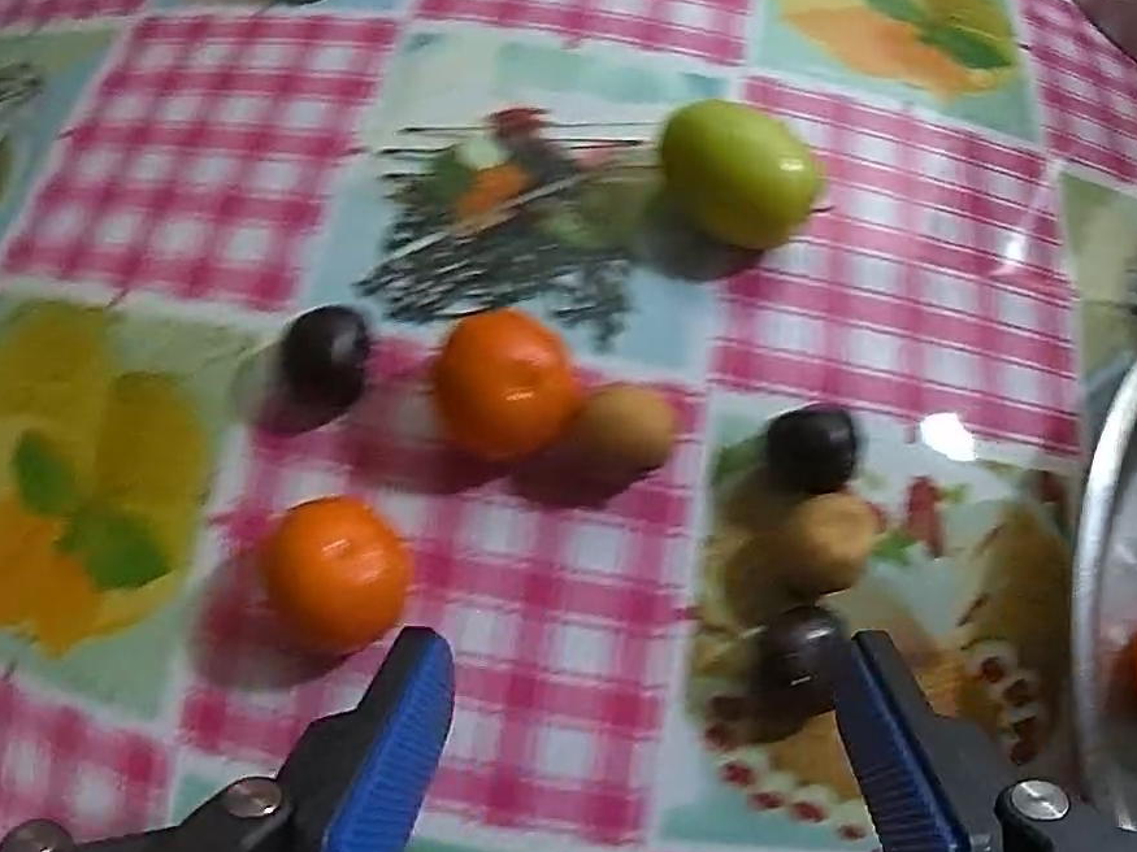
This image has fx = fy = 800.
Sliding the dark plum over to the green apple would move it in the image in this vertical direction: up.
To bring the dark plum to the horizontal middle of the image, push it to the left.
